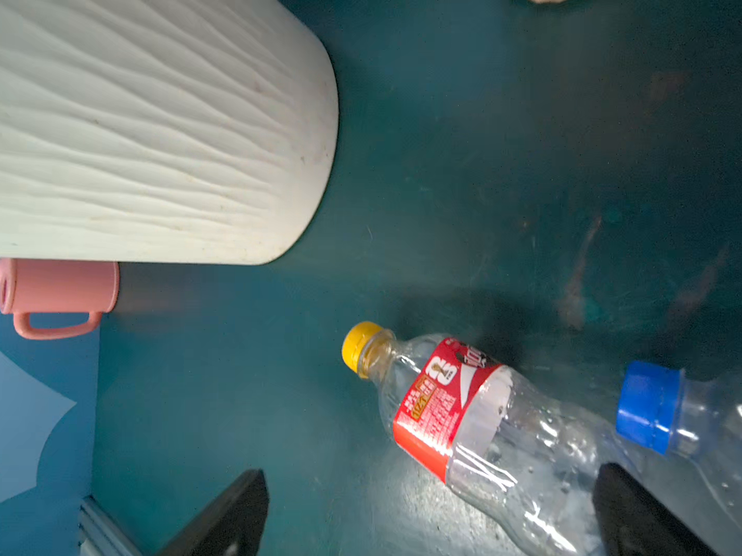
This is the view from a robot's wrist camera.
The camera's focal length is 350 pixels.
If a marble started at the bottle located at <517, 449> and rolled straight toward the left edge of the photo, would it cross the photo's centre line? Yes
If a second camera were placed far out along the first camera's view direction, facing back at it, which object would it see as more distant, the bottle located at <517, 449> or the yellow cap located at <361, 334>? The bottle
Suppose someone stood far beyond both objects, looking straight back toward the camera. Which would be nearer to them, the yellow cap located at <361, 334> or the bottle located at <517, 449>? The yellow cap
A gripper sweeps horizontally across the image from the left edge to the right edge. Which does it pass first, the bottle located at <517, 449> or the yellow cap located at <361, 334>? The yellow cap
